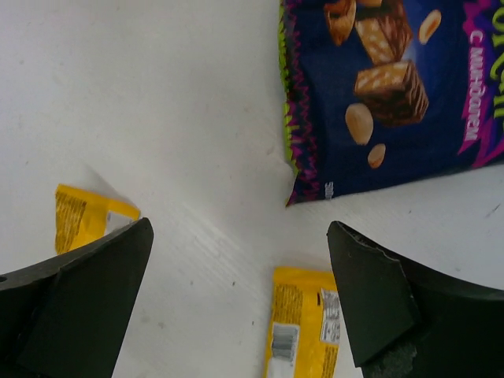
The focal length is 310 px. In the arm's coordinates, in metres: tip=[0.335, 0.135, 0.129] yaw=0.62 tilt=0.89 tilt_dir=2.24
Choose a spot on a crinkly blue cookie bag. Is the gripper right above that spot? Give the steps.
Crinkly blue cookie bag: pixel (394, 82)
Spot straight below the gripper: (252, 213)
Gap right in the image: about 0.091 m
Gap up in the image: about 0.086 m
Image right, in the arm's axes = (cos(yaw), sin(yaw)) = (cos(0.62), sin(0.62)) = (0.814, 0.581)
Image up, in the arm's axes = (-sin(yaw), cos(yaw)) = (-0.581, 0.814)
Move = gap right * image right + gap up * image up = 0.091 * (0.814, 0.581) + 0.086 * (-0.581, 0.814) = (0.024, 0.123) m
Goal = tip + move = (0.335, 0.135) + (0.024, 0.123) = (0.359, 0.258) m
Distance to move = sqrt(0.024^2 + 0.123^2) = 0.125 m
Lined up (within 0.02 m)? 0.125 >= 0.02, so no
